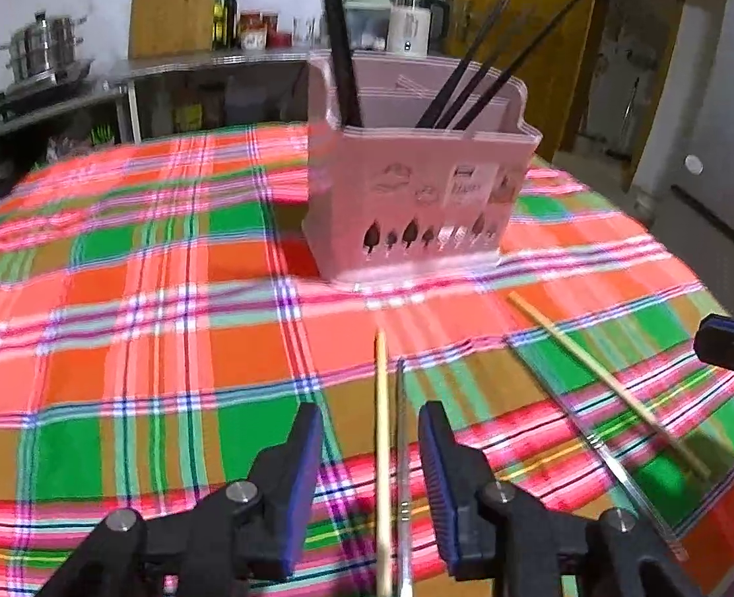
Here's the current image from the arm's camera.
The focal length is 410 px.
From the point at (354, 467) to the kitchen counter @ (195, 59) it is 1.292 metres.
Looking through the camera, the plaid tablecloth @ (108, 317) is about 0.223 metres away.
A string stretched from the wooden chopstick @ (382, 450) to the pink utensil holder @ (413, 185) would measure 0.152 metres.
